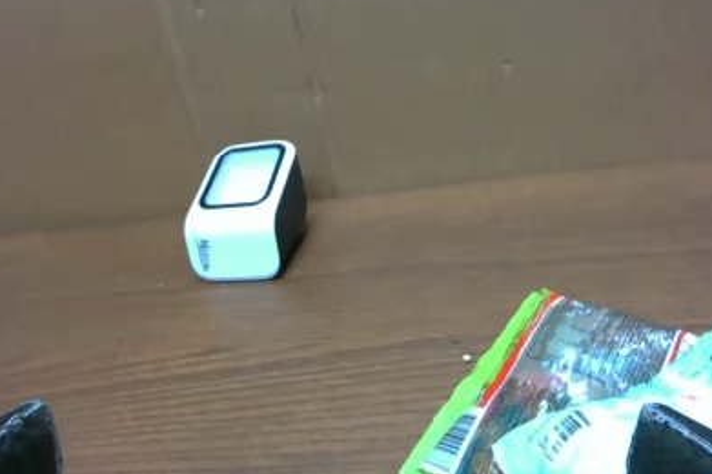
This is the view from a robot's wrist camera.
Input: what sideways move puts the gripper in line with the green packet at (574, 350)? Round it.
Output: Right: 12 cm.
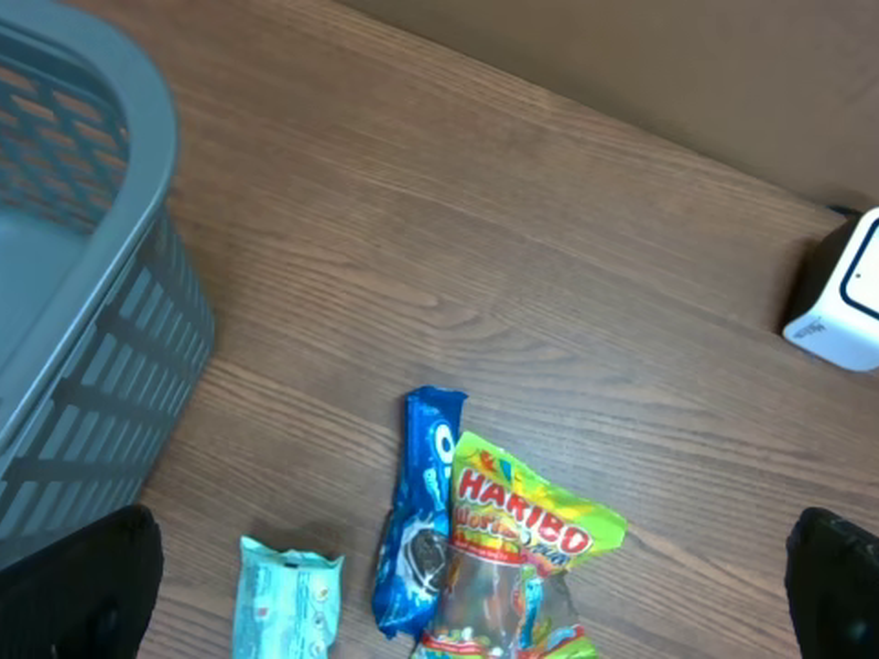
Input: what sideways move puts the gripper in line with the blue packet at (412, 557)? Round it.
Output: Left: 4 cm.
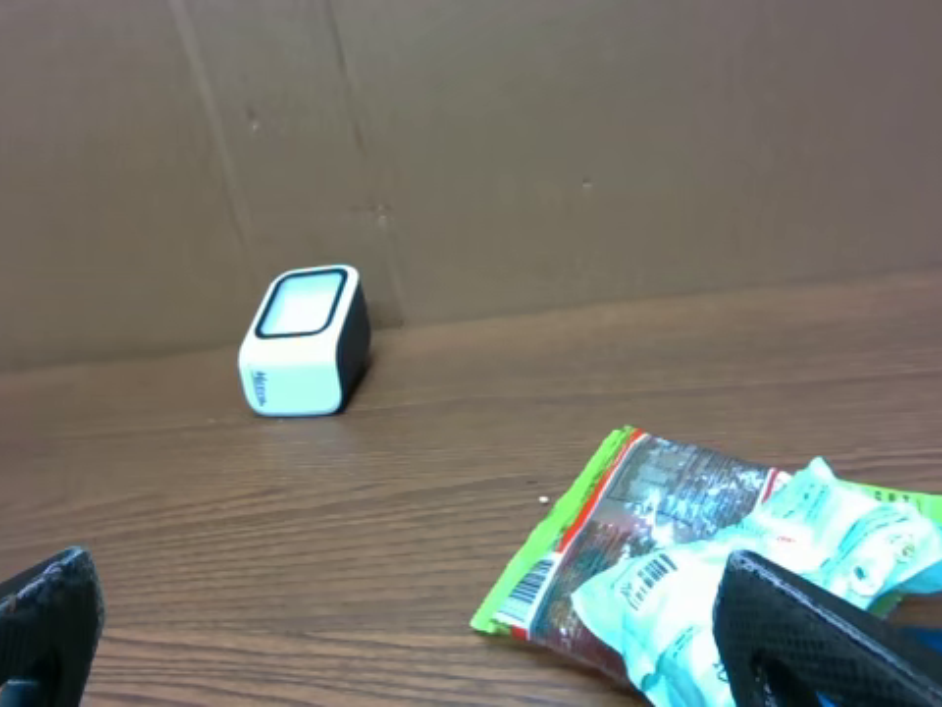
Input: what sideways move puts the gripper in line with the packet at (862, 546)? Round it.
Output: Right: 16 cm.
